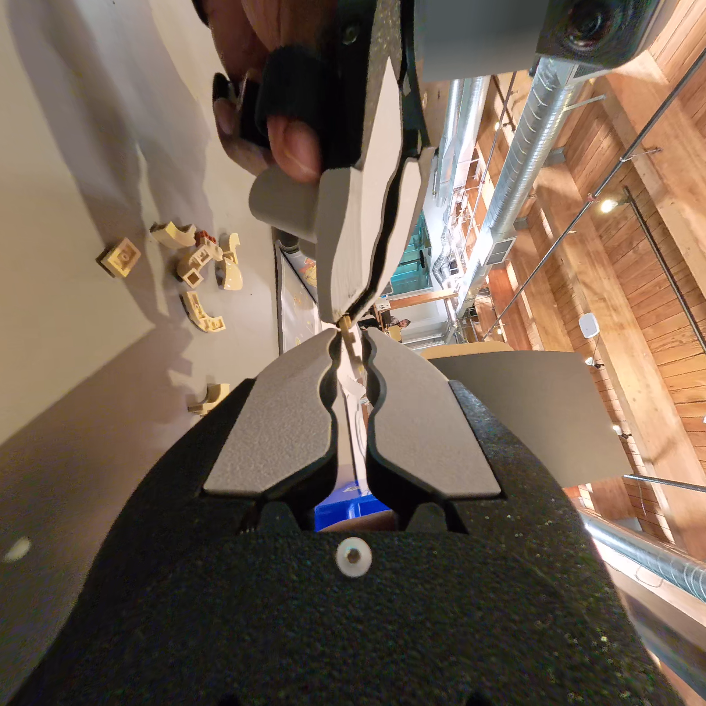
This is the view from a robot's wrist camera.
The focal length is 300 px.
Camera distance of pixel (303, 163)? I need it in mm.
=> Depth: 106 mm.
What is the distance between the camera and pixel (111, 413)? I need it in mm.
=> 105 mm.
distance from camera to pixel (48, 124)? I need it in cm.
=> About 10.2 cm from the camera.
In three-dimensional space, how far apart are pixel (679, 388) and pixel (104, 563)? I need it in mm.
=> Approximately 4088 mm.
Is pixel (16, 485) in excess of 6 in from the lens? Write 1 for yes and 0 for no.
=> 0
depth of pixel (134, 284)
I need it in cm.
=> Pixel (134, 284) sits about 12.5 cm away.
